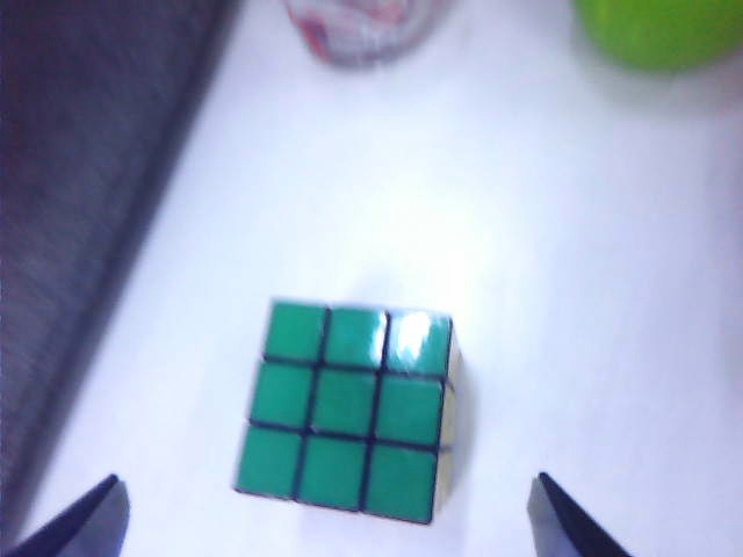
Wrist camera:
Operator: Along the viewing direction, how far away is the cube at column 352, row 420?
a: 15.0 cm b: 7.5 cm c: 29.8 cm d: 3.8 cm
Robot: a: 15.0 cm
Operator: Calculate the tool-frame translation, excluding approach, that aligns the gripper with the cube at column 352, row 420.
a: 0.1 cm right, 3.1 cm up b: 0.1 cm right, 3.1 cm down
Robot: b: 0.1 cm right, 3.1 cm down
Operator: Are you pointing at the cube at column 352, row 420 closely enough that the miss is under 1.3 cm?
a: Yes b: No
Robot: b: No
